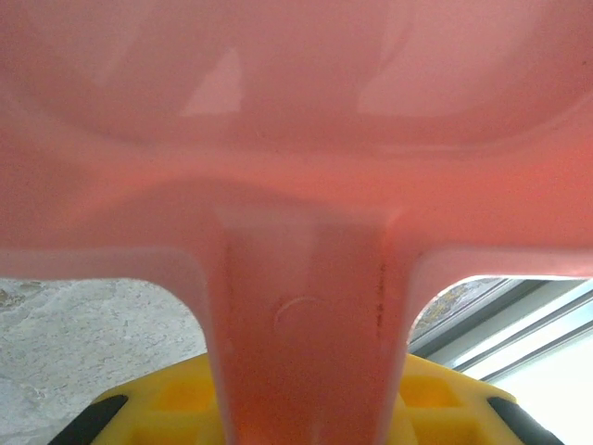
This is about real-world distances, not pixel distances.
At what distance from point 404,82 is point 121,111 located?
0.187 feet

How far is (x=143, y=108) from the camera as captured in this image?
7.3cm

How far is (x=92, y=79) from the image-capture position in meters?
0.073

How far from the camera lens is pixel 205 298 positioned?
4.8 centimetres

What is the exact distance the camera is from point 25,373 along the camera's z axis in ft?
0.640

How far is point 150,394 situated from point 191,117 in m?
0.053

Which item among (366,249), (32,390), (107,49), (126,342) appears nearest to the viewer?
(366,249)

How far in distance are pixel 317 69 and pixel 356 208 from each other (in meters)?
0.034

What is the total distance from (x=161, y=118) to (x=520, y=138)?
70 mm

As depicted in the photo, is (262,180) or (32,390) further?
(32,390)

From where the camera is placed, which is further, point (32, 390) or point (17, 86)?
point (32, 390)

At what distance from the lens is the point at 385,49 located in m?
0.070

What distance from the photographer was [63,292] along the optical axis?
154mm

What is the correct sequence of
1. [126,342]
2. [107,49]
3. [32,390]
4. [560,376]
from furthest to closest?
[560,376]
[32,390]
[126,342]
[107,49]

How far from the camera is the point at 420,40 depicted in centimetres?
6.9

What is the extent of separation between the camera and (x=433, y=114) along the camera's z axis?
71 millimetres

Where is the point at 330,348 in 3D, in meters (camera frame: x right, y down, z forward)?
(0.005, 0.019, 0.056)

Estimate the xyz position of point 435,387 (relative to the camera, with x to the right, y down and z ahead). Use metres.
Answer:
(0.026, 0.032, 0.069)

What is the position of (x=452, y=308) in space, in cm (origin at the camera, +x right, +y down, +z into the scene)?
(7.6, 4.3, 18.2)

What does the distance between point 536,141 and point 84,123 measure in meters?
0.087

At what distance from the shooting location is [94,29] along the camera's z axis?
7.1 cm

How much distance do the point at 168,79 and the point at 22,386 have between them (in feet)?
0.727

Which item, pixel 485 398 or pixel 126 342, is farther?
pixel 126 342
